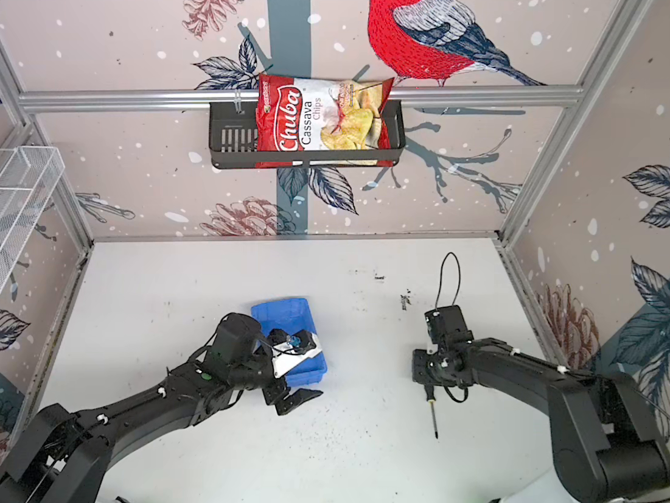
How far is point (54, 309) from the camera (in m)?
1.139
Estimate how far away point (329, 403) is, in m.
0.928
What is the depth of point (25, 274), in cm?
100.2
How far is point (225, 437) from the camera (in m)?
0.892
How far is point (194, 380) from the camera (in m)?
0.637
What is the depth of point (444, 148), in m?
1.076
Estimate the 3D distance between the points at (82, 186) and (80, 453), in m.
0.867
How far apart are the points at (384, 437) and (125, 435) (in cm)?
58.0
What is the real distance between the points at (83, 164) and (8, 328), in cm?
42.1
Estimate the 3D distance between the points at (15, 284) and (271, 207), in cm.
64.1
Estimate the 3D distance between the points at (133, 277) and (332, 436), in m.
0.645
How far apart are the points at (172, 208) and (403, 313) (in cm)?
66.2
